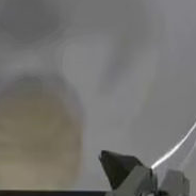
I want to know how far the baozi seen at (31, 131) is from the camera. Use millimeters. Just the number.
270
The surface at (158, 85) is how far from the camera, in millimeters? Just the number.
314
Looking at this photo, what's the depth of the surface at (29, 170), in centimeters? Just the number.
26.9
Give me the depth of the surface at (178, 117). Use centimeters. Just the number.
32.5
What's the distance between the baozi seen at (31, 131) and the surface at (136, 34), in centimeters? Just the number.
11.9
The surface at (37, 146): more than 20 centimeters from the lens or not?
yes
